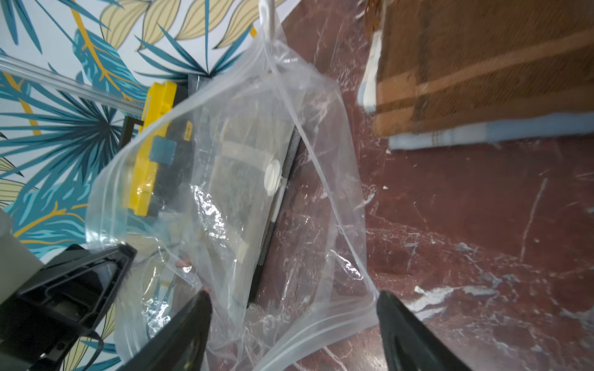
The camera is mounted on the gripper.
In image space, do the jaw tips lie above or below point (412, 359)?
above
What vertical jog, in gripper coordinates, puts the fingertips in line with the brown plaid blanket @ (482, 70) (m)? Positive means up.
0.088
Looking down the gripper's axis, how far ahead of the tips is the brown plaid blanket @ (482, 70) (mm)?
105
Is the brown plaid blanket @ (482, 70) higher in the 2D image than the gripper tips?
yes
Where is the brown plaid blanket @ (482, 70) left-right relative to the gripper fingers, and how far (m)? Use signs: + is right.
0.135
